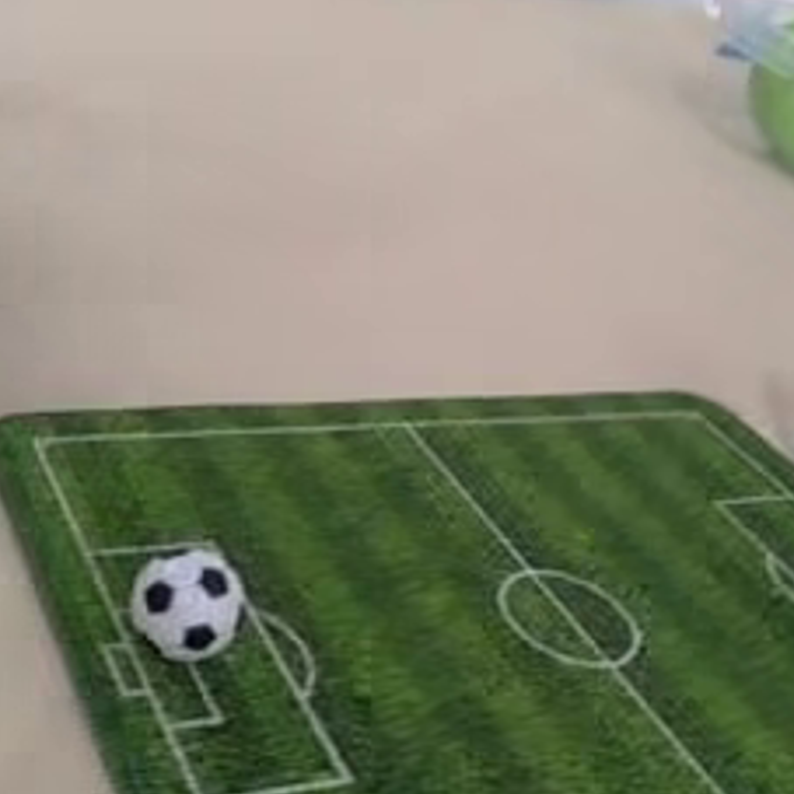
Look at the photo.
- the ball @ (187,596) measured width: 0.023 metres
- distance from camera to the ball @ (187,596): 0.278 metres
